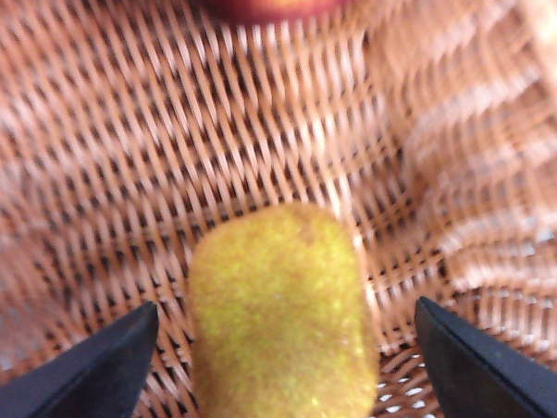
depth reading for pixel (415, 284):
0.159m
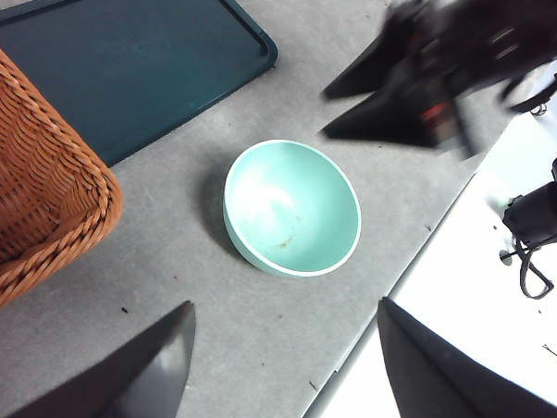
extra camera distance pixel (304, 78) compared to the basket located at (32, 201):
0.176m
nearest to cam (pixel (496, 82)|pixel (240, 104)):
pixel (496, 82)
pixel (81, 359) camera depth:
0.288m
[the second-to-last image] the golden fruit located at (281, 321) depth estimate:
0.108m
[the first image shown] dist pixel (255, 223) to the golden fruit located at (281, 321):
0.027m
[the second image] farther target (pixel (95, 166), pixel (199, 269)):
pixel (199, 269)
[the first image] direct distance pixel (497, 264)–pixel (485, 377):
0.065m
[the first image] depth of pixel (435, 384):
0.107m
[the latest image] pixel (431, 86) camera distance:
0.248m
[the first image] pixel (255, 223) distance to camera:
0.115m
